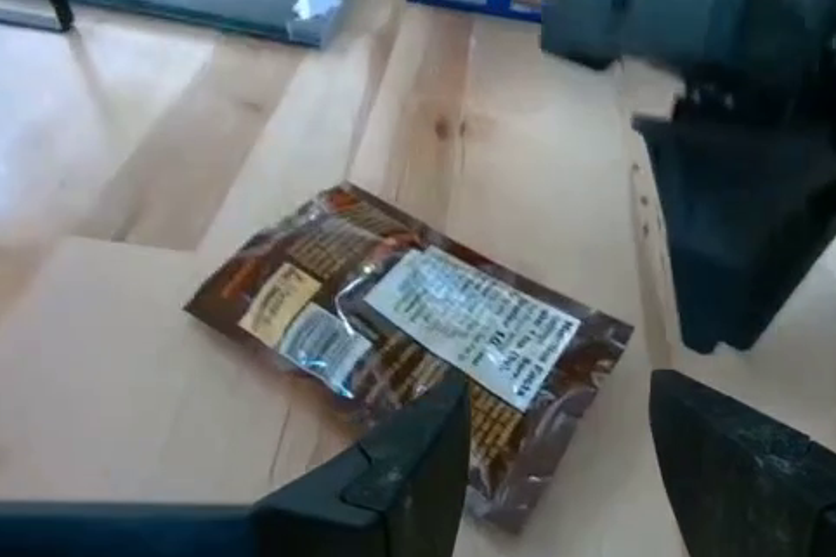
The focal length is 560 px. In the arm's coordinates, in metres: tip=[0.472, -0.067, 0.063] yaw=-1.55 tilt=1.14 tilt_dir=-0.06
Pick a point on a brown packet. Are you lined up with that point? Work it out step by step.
Brown packet: pixel (378, 307)
Spot straight below the gripper: (499, 530)
Gap right in the picture ~ -0.043 m
Gap up in the picture ~ 0.064 m
Picture right, in the arm's axes = (cos(yaw), sin(yaw)) = (cos(-1.55), sin(-1.55)) = (0.021, -1.000)
Picture up, in the arm's axes = (-sin(yaw), cos(yaw)) = (1.000, 0.021)
Move = gap right * picture right + gap up * picture up = -0.043 * (0.021, -1.000) + 0.064 * (1.000, 0.021) = (0.063, 0.044) m
New position = tip + move = (0.472, -0.067) + (0.063, 0.044) = (0.535, -0.023) m
Length of the move = sqrt(0.063**2 + 0.044**2) = 0.077 m
Lined up (within 0.02 m)? 0.077 >= 0.02, so no
